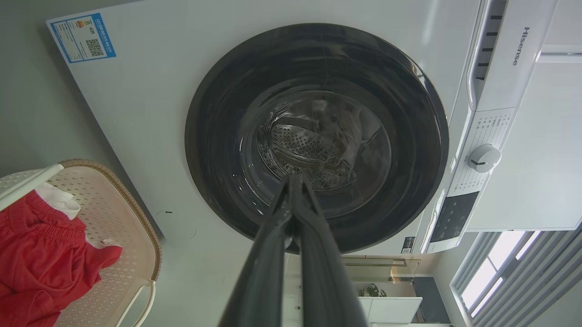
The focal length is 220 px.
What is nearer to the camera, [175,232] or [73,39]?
[73,39]

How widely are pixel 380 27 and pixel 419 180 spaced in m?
0.27

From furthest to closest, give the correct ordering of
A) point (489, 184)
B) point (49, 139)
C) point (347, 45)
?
point (489, 184)
point (49, 139)
point (347, 45)

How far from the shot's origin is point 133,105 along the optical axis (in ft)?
1.37

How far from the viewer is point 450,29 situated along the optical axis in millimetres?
308

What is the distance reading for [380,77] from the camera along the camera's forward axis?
0.34m

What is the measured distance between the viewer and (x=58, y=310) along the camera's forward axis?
0.35m

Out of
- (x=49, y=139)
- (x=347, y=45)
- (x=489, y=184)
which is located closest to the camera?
(x=347, y=45)

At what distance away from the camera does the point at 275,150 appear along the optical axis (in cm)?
49.0

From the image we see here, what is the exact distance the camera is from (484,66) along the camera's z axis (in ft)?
1.14

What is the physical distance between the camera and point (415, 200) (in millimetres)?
432

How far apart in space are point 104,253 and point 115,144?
22.9 cm

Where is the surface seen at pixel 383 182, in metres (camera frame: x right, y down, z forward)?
(0.187, 0.017, 0.447)

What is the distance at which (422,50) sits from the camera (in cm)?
32.6

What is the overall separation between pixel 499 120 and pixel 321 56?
375mm

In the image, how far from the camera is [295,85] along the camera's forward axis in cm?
37.2

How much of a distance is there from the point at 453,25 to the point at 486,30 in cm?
6.0

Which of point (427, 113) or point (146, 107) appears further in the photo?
point (146, 107)

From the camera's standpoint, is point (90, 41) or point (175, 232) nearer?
point (90, 41)

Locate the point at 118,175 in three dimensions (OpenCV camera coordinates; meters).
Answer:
(-0.419, 0.003, 0.519)

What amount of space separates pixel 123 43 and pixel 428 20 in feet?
1.61

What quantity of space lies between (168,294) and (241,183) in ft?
1.85

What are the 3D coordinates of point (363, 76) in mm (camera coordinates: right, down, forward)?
(112, -153, 339)
